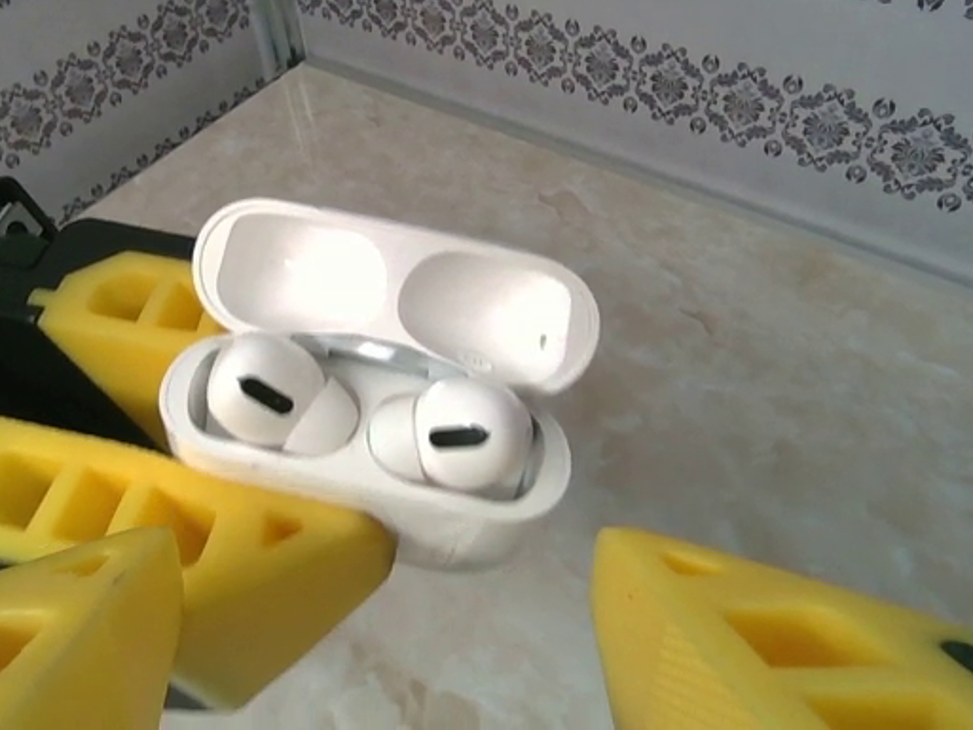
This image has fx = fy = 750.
**How far must the end effector travel sideways and vertically to aim directly at the white charging case at pixel (480,516)? (in cm) Just the number. Use signs: + is right and up.**
(+1.3, +0.1)

**how far in front of the tool tip is the white charging case at pixel (480,516), along the approach
(in cm) Just the number.**
0.7

